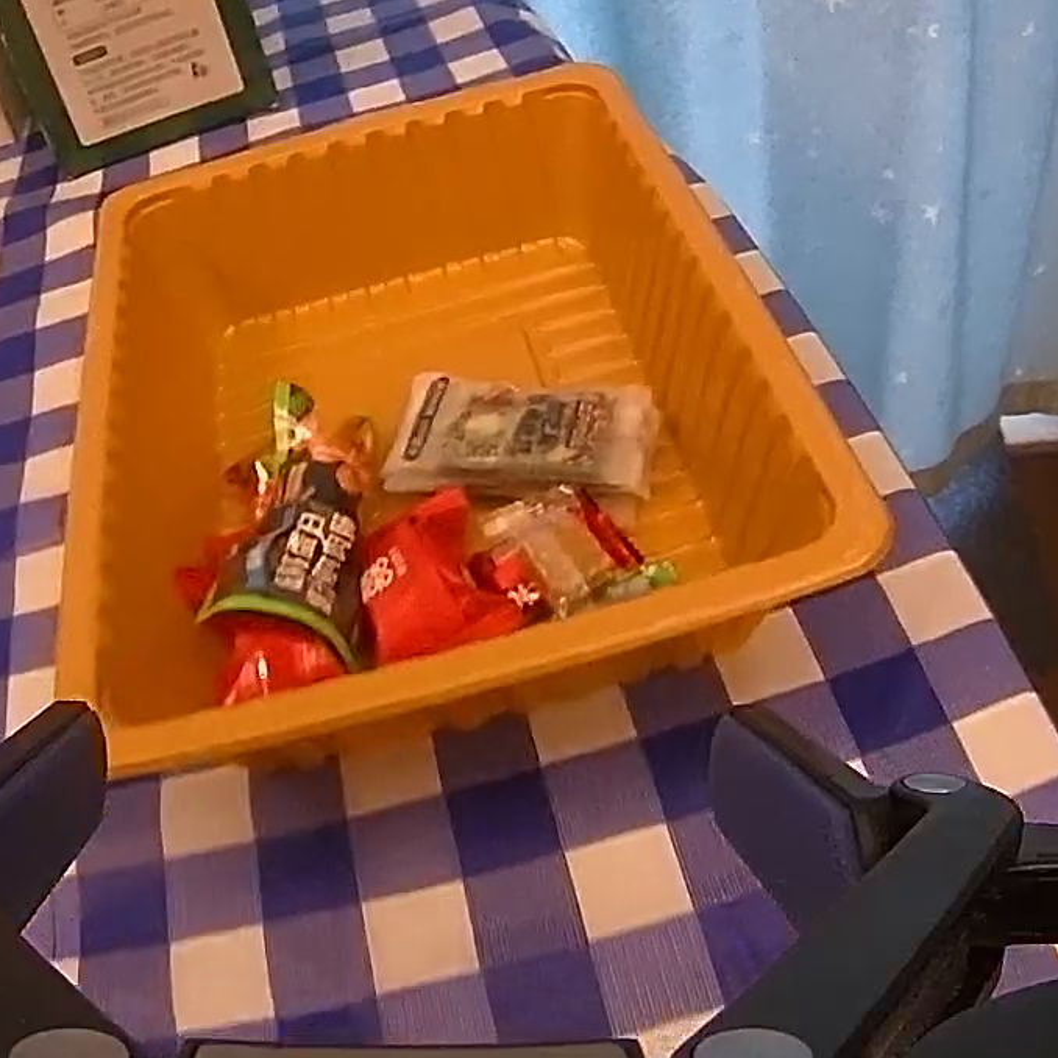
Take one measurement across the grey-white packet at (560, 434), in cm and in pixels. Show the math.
Physical size ≈ 8.7 cm
Edges: (396, 432), (656, 436)
Apparent size = √((656 − 396)² + (436 − 432)²) = 260 px
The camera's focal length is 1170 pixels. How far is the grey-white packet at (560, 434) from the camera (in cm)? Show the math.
Distance = focal length × physical size / apparent size = 1170 × 8.7 / 260 = 39.1 cm
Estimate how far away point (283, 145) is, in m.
0.461
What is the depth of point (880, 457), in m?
0.365
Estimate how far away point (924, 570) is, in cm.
32.9
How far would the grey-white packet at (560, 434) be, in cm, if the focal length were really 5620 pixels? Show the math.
Distance = focal length × physical size / apparent size = 5620 × 8.7 / 260 = 188.1 cm
